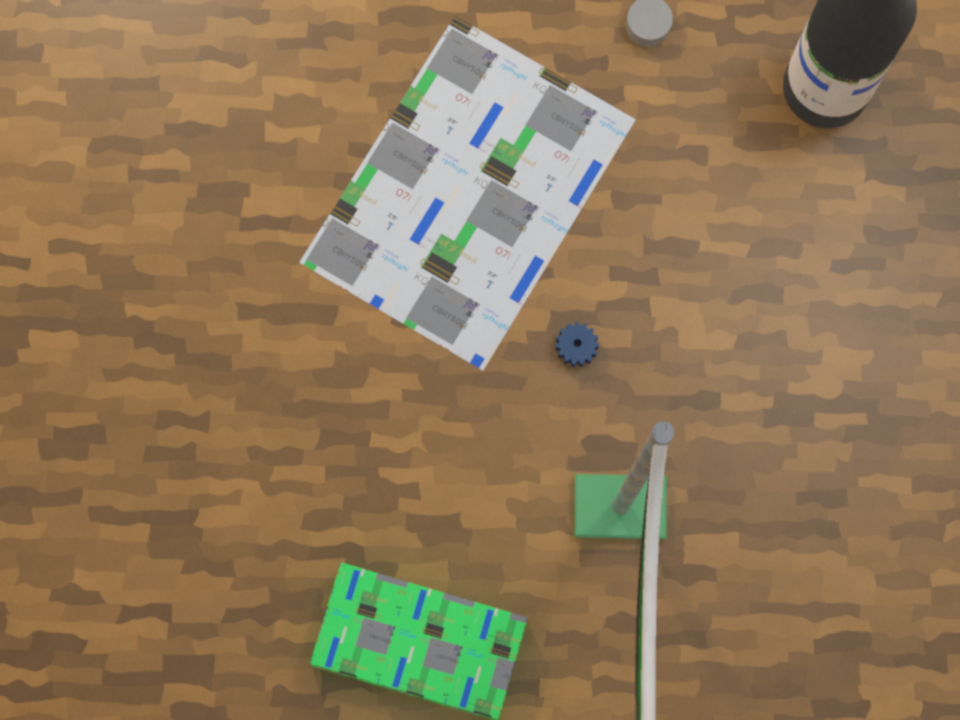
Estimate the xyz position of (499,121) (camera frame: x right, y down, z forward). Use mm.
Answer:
(19, -237, 2287)

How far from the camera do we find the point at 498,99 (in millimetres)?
2292

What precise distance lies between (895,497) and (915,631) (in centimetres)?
13.0

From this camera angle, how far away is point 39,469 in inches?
87.15

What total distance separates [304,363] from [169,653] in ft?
1.01

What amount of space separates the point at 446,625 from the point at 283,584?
0.545 feet

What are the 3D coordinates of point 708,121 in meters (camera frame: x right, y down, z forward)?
(0.228, -0.238, 2.291)

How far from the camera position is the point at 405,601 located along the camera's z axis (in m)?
2.15

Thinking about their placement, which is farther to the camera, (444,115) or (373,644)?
(444,115)

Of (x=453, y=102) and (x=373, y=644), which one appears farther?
(x=453, y=102)

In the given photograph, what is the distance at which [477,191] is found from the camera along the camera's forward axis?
227.3 centimetres

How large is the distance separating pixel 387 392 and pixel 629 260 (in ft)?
0.89

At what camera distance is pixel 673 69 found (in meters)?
2.30

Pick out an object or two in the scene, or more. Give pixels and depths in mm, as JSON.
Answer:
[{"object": "gear", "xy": [578, 337], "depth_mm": 2228}, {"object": "box", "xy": [418, 641], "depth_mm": 2148}]

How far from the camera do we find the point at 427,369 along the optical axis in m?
2.24

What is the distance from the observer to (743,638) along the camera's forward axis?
219.2cm

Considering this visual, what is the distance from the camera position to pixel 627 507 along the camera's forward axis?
2.15 meters
